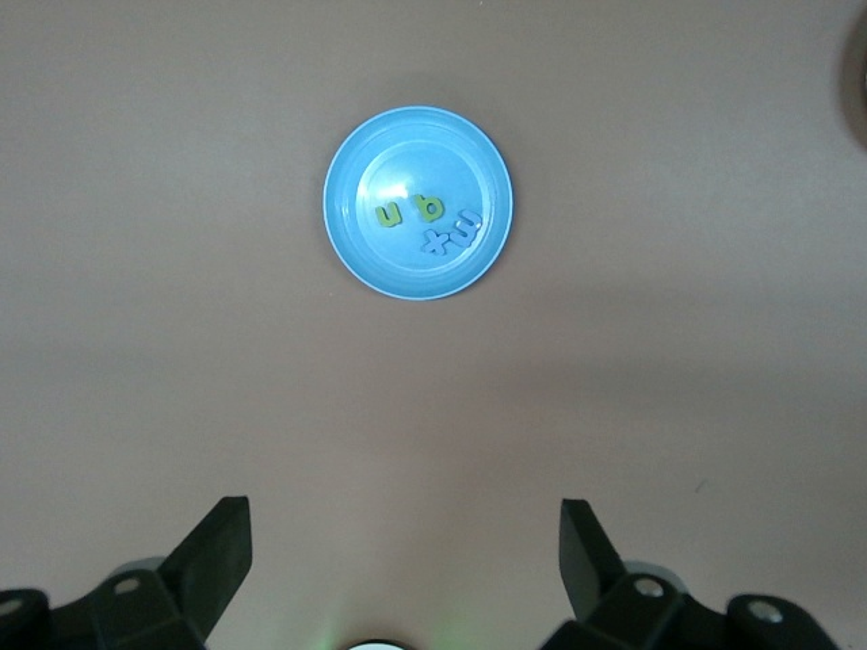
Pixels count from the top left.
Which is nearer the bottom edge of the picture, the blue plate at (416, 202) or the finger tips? the finger tips
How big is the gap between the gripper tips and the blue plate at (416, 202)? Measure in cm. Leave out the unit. 44.9
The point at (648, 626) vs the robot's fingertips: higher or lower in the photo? lower
